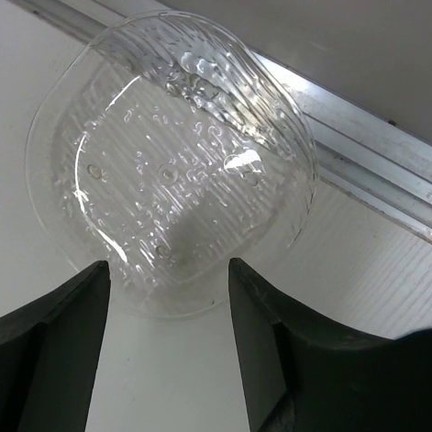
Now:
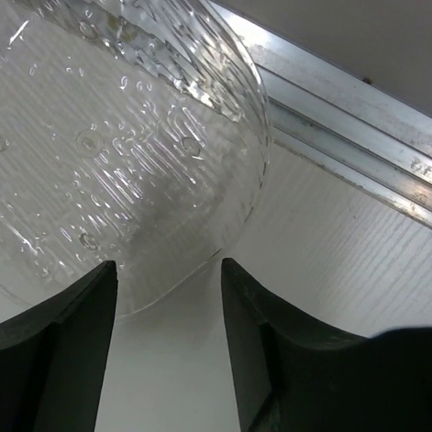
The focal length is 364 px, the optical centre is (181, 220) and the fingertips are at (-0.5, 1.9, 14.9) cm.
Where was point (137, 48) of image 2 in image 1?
[208, 99]
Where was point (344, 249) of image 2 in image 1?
[365, 263]
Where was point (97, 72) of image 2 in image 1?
[177, 118]
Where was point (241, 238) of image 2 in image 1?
[289, 253]
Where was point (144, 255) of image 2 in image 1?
[206, 265]
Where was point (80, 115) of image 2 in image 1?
[161, 152]
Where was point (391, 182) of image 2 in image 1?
[410, 209]
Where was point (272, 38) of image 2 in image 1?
[311, 86]
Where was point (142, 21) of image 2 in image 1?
[212, 78]
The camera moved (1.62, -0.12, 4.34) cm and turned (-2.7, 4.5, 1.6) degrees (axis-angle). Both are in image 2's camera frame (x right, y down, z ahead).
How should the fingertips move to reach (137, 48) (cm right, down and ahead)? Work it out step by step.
Same point in image 1: (208, 99)
Lens distortion: small
With the camera's turn undone = (208, 99) rotated by (2.7, -4.5, -1.6) degrees = (176, 80)
Parallax in x = 176 - 137 = 39 px
Pixels from centre = 176 - 181 = -5 px
Depth = (focal length * move right - pixels from centre * move ahead) / parallax = (364 * 1.62 - (-5) * 4.34) / 39 = (589.68 - (-21.7)) / 39 = 611.38 / 39 = 15.7 cm
Right of the camera = (x - centre x) * depth / focal length = (137 - 181) * 15.7 / 364 = -1.9 cm
Down from the camera = (y - centre y) * depth / focal length = (48 - 220) * 15.7 / 364 = -7.4 cm
From the fingertips = (right, down, depth) - fingertips = (-1.9, -7.4, 15.7) - (-0.5, 1.9, 14.9) = (-1.4, -9.3, 0.8) cm
Between the fingers? no
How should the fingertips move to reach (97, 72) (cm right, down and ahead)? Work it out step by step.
Same point in image 1: (177, 118)
Lens distortion: small
With the camera's turn undone = (177, 118) rotated by (2.7, -4.5, -1.6) degrees = (145, 99)
Parallax in x = 145 - 97 = 48 px
Pixels from centre = 145 - 181 = -36 px
Depth = (focal length * move right - pixels from centre * move ahead) / parallax = (364 * 1.62 - (-36) * 4.34) / 48 = (589.68 - (-156.24)) / 48 = 745.92 / 48 = 15.5 cm
Right of the camera = (x - centre x) * depth / focal length = (97 - 181) * 15.5 / 364 = -3.6 cm
Down from the camera = (y - centre y) * depth / focal length = (72 - 220) * 15.5 / 364 = -6.3 cm
From the fingertips = (right, down, depth) - fingertips = (-3.6, -6.3, 15.5) - (-0.5, 1.9, 14.9) = (-3.1, -8.2, 0.6) cm
Between the fingers? no
